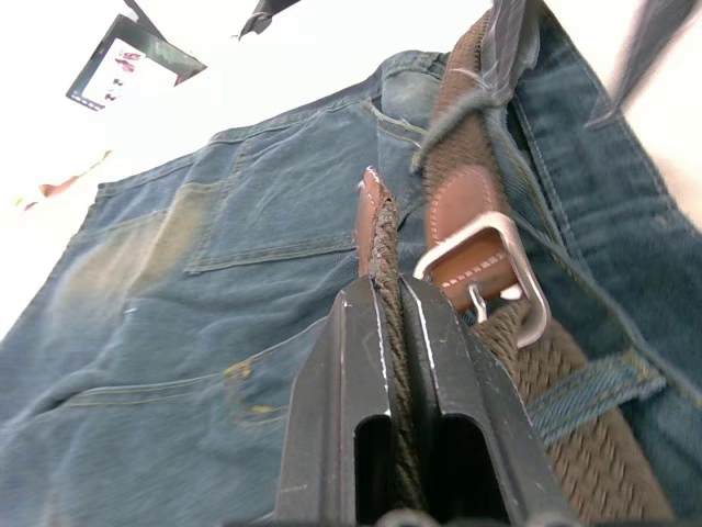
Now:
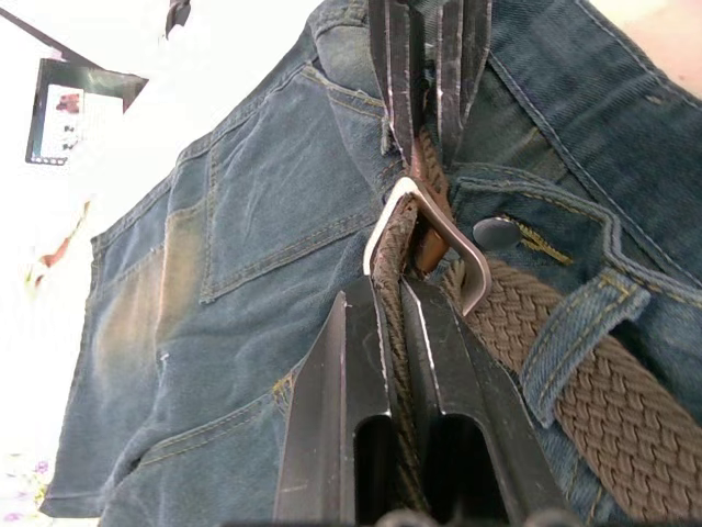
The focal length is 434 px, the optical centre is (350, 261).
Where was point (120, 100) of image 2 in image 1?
[174, 75]
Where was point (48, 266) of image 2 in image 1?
[46, 195]
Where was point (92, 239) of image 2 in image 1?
[100, 185]
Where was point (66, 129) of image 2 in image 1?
[115, 81]
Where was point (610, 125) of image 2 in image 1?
[616, 228]
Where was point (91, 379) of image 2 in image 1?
[44, 313]
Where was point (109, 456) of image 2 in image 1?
[31, 390]
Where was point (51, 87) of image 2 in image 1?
[117, 41]
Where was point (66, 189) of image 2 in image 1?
[93, 132]
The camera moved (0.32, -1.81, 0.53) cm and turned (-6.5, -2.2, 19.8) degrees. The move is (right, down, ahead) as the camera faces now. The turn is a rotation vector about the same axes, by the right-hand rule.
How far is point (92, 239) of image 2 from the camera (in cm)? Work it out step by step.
Same point in image 1: (100, 185)
Lens distortion: small
Without the rotation = (100, 185) rotated by (6.5, 2.2, -19.8) degrees = (99, 223)
Parallax in y = 223 − 239 = -16 px
Pixels from centre = 223 − 261 = -38 px
Depth = (focal length × move down − pixels from centre × move ahead) / parallax = (434 × (-1.81) − (-38) × 0.53) / (-16) = (-785.54 − (-20.14)) / (-16) = -765.4 / (-16) = 47.8 cm
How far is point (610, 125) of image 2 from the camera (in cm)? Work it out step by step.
Same point in image 1: (616, 228)
Lens distortion: small
Without the rotation = (616, 228) rotated by (6.5, 2.2, -19.8) degrees = (610, 81)
Parallax in y = 81 − 125 = -44 px
Pixels from centre = 81 − 261 = -180 px
Depth = (focal length × move down − pixels from centre × move ahead) / parallax = (434 × (-1.81) − (-180) × 0.53) / (-44) = (-785.54 − (-95.4)) / (-44) = -690.14 / (-44) = 15.7 cm
